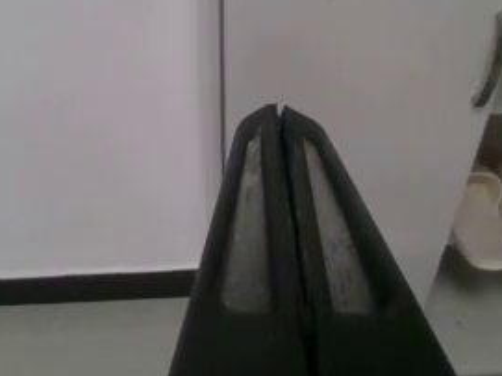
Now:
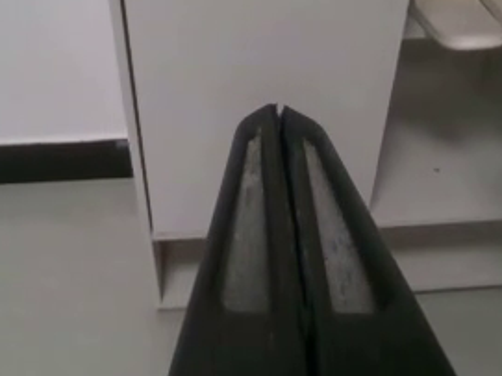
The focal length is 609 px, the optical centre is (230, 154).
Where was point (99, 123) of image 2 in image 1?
[167, 257]
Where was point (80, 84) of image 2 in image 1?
[155, 230]
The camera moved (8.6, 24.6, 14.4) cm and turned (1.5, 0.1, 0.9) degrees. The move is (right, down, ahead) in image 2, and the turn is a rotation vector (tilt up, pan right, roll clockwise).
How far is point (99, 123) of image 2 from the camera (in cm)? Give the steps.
Match in image 1: (167, 257)
Lens distortion: small
Without the rotation = (167, 257) rotated by (-1.5, -0.1, -0.9) degrees = (167, 274)
Parallax in y = 274 − 123 = 151 px
Pixels from centre = 274 − 154 = 120 px
Depth = (focal length × move down − pixels from centre × move ahead) ÷ parallax = (609 × 24.6 − 120 × 14.4) ÷ 151 = (14981.4 − 1728) ÷ 151 = 13253.4 ÷ 151 = 87.8 cm
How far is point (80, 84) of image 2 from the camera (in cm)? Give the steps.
Match in image 1: (155, 230)
Lens distortion: small
Without the rotation = (155, 230) rotated by (-1.5, -0.1, -0.9) degrees = (155, 247)
Parallax in y = 247 − 84 = 163 px
Pixels from centre = 247 − 154 = 93 px
Depth = (focal length × move down − pixels from centre × move ahead) ÷ parallax = (609 × 24.6 − 93 × 14.4) ÷ 163 = (14981.4 − 1339.2) ÷ 163 = 13642.2 ÷ 163 = 83.7 cm
